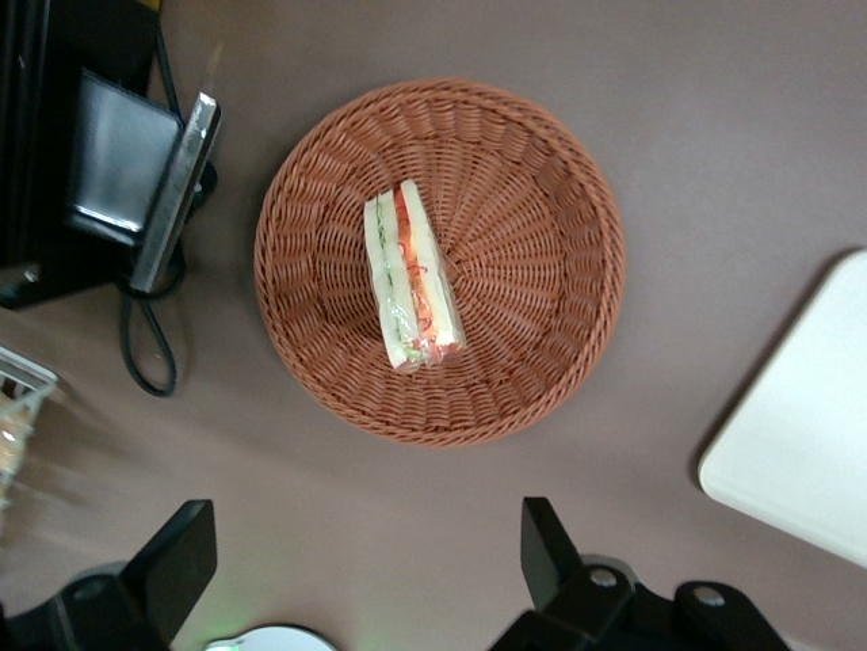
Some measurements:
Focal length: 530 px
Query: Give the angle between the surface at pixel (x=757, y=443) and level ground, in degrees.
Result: 1°
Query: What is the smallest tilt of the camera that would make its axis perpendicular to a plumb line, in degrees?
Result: 74°
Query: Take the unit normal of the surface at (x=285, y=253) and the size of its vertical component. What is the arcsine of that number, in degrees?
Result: 29°
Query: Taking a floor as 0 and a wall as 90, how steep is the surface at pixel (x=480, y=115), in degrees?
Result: 60°
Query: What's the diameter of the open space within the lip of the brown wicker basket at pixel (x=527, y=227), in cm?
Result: 27.3 centimeters
